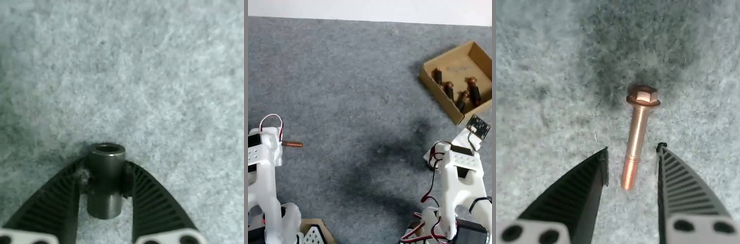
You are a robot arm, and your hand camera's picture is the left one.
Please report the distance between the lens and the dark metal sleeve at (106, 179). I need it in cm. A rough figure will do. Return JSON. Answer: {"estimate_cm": 11}
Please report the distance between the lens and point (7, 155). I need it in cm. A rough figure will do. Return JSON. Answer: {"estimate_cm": 12}
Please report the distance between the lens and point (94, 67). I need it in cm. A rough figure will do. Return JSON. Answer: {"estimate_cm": 11}
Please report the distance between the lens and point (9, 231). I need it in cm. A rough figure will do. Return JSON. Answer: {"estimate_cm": 7}
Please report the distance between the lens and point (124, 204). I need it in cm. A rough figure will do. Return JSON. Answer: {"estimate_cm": 12}
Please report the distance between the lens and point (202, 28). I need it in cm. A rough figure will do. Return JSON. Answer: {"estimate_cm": 10}
